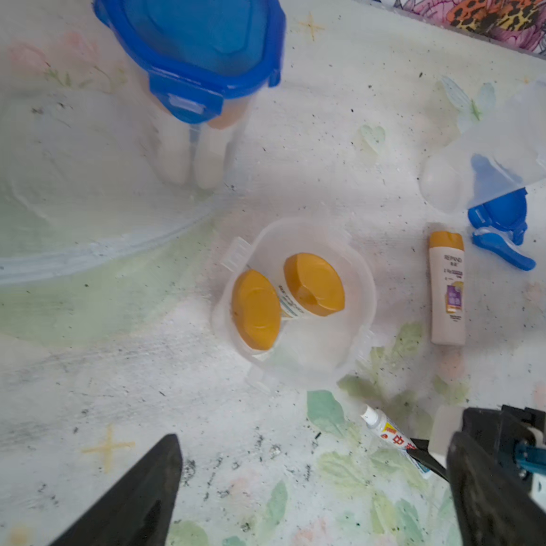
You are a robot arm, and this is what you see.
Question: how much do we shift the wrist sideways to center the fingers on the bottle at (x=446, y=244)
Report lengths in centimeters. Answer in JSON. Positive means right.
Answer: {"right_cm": 14.5}

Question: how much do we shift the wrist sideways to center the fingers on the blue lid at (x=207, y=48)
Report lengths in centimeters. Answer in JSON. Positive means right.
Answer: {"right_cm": -5.3}

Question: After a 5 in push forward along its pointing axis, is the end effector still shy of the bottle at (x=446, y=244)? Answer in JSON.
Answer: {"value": true}

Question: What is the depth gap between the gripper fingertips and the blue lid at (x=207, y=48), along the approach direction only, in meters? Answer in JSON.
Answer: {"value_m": 0.119}

